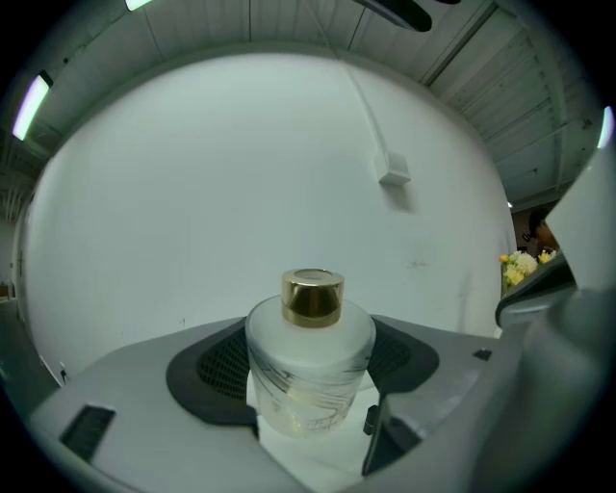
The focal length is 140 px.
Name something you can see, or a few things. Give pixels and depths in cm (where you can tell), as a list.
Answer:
- bare pale wall (242, 174): 29.2 cm
- small container (310, 365)
- small box (394, 176): 32.2 cm

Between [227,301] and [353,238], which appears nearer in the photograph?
[227,301]

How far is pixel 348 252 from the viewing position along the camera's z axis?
0.309 meters

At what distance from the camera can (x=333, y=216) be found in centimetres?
31.4

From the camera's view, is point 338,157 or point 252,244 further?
point 338,157

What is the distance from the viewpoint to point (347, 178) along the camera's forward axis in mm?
335

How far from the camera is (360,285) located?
11.95 inches

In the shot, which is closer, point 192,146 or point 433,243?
point 192,146

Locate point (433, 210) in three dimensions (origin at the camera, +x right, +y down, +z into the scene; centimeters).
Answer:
(41.4, -11.8, 38.2)

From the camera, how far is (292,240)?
0.292 m

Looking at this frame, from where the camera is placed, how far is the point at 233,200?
282 mm

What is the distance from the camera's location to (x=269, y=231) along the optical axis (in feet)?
0.942

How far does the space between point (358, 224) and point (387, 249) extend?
9.7cm

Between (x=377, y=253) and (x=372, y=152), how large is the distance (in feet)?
0.980

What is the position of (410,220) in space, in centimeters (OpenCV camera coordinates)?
(28.8, -7.4, 35.5)

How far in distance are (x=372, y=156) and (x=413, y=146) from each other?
246 mm

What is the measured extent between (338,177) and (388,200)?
14.8 cm

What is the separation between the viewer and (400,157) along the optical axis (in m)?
0.325
